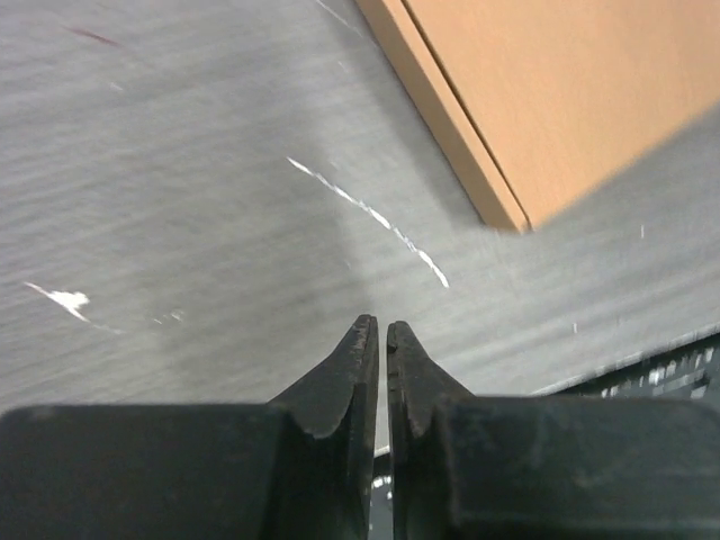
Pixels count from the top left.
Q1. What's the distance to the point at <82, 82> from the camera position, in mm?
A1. Around 175 mm.

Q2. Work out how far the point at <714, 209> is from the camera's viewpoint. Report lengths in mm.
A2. I'd estimate 216 mm.

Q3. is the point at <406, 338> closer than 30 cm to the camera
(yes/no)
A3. yes

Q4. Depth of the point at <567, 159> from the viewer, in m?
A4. The depth is 0.168 m.

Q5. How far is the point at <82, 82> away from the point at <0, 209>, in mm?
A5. About 53 mm apart.

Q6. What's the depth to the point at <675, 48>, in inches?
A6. Around 6.6 in.

